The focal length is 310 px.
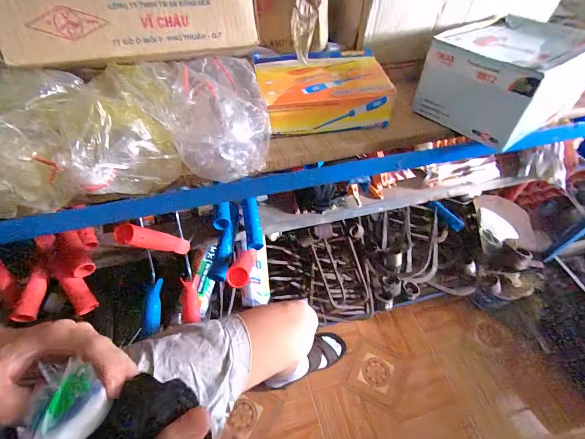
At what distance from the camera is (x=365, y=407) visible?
875 millimetres

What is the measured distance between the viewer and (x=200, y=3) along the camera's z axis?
328 mm

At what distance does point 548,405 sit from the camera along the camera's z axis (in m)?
0.889

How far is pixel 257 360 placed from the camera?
16.24 inches

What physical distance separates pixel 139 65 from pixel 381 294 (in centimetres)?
79.3

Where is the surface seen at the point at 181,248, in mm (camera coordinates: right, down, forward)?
(-199, 52, 552)

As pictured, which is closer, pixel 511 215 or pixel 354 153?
pixel 354 153

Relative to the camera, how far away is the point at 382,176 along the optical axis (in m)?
0.663

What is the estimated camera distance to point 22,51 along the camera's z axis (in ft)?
0.983

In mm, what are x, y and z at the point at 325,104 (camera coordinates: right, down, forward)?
(43, -149, 399)

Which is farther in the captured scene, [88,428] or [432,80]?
[432,80]

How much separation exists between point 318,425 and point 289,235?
52.6 centimetres

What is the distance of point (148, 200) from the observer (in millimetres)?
344

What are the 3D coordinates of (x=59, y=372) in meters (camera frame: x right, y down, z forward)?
(-0.169, 0.111, 0.222)

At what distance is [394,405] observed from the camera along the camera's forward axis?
87.7 cm

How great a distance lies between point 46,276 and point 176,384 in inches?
17.51

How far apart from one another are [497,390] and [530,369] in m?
0.116

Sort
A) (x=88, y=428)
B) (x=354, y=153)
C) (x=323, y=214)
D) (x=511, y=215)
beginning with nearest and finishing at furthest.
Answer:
(x=88, y=428) → (x=354, y=153) → (x=323, y=214) → (x=511, y=215)

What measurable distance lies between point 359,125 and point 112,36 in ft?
1.031

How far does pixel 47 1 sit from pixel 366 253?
0.817 m

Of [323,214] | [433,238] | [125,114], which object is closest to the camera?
[125,114]

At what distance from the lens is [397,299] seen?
0.876 metres

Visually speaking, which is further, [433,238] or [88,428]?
[433,238]
